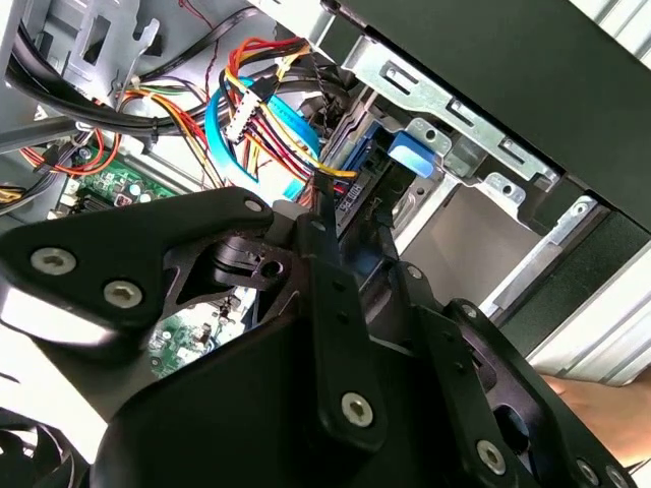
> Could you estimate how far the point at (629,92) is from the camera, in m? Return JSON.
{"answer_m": 0.123}
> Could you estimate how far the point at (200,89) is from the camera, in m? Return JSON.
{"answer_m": 0.276}
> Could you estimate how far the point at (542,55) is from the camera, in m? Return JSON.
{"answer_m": 0.119}
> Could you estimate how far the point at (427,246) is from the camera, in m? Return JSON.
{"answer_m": 0.296}
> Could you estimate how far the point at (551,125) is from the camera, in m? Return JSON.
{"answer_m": 0.127}
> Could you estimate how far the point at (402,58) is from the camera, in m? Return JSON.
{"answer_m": 0.125}
